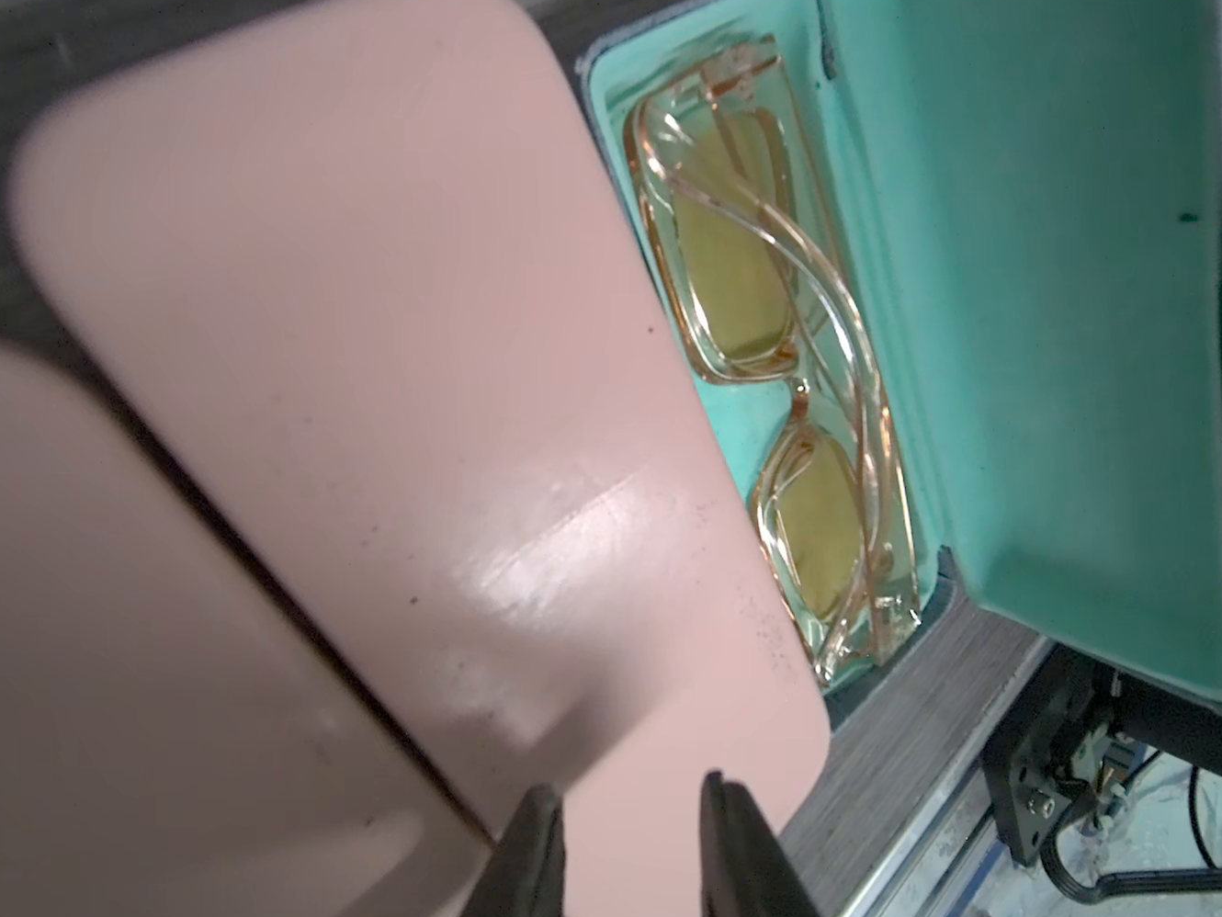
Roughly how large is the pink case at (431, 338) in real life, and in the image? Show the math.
Physical size ≈ 15.5 cm
Edges: (198, 45), (799, 802)
Size in the image = sqrt((799 - 198)^2 + (802 - 45)^2) = 967 px
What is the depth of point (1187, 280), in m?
0.11
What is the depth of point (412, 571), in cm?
8.2
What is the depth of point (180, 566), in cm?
6.8
